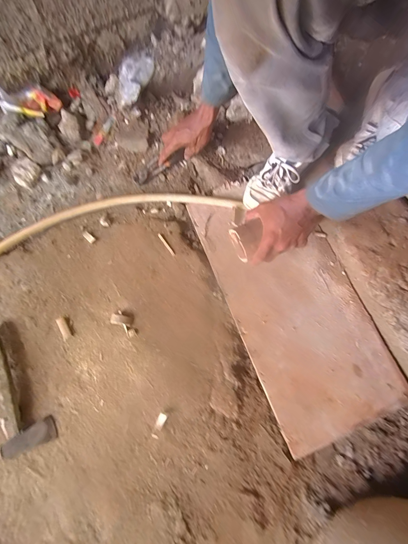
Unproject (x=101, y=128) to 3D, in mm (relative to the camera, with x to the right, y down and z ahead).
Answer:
(-279, -389, 686)

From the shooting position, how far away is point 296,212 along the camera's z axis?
447mm

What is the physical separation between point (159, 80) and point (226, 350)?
759 millimetres

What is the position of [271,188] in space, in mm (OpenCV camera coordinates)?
(161, -199, 601)

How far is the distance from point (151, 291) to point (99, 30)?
2.262 feet

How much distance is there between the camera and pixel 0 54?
24.11 inches

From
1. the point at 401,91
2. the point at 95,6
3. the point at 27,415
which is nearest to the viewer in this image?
the point at 401,91

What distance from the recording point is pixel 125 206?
656 mm

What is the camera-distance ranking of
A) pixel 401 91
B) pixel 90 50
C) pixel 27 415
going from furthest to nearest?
pixel 90 50 > pixel 27 415 > pixel 401 91

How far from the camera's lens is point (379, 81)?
53.1 centimetres

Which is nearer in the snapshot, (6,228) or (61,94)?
(6,228)

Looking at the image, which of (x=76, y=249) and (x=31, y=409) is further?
(x=76, y=249)

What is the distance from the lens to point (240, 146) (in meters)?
0.69

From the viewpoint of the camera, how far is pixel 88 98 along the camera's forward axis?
68.7 centimetres

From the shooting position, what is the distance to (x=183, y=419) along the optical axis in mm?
528

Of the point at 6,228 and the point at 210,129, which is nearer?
the point at 210,129

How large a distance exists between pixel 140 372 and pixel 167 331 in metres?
0.10

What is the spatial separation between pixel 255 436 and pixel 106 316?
16.48 inches

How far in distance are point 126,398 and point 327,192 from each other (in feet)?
1.79

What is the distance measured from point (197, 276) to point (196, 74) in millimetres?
578

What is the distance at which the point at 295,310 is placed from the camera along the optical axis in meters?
0.59

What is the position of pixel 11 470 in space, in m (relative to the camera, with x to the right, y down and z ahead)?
(-0.372, 0.384, 0.488)

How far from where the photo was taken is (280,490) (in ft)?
1.70
